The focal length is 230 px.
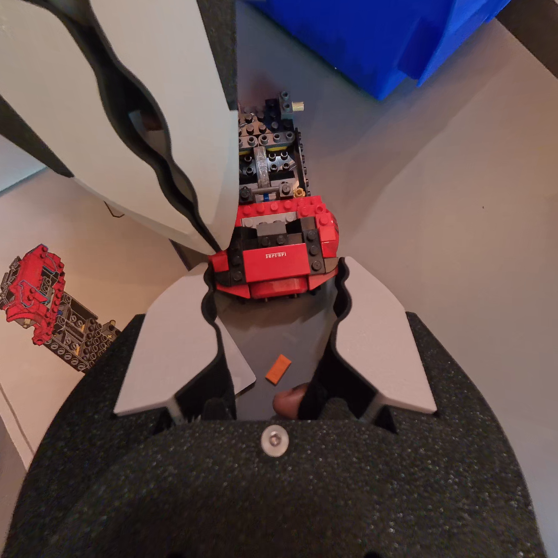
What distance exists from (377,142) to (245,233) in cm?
11.5

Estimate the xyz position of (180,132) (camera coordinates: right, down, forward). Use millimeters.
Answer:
(-32, -48, 77)

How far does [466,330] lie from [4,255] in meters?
0.285

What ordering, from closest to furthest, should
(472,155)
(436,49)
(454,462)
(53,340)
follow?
(454,462), (436,49), (53,340), (472,155)

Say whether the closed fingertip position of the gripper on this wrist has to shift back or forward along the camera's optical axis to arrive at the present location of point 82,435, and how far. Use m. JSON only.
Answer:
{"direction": "back", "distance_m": 0.089}

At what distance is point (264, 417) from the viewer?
13.3 centimetres

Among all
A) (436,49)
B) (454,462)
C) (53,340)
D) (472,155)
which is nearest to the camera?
(454,462)

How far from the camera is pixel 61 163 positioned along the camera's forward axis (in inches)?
2.97

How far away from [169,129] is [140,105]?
30 millimetres

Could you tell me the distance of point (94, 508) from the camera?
0.041 meters

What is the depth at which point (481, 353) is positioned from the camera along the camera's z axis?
14.0 cm

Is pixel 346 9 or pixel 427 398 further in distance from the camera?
pixel 346 9

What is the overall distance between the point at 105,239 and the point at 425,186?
0.687 feet

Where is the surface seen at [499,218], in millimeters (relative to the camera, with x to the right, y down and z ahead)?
(144, -39, 153)

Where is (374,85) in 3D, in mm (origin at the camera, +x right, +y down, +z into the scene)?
(61, -122, 148)

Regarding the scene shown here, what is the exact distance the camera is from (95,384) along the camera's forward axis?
6.5 cm

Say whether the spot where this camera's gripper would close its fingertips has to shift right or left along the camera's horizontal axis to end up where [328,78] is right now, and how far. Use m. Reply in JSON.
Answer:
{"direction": "right", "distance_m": 0.037}

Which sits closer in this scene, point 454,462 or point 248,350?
point 454,462

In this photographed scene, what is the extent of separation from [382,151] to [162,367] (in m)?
0.178

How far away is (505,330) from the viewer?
142 millimetres

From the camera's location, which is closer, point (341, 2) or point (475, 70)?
point (341, 2)

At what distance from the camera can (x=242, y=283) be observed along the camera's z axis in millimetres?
117

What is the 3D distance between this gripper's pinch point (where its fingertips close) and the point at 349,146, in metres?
0.096

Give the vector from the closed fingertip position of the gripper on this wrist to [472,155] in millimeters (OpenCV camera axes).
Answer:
(133, -75, 16)

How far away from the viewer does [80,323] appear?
5.44 inches

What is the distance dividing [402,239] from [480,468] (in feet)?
0.414

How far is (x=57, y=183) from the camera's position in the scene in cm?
15.0
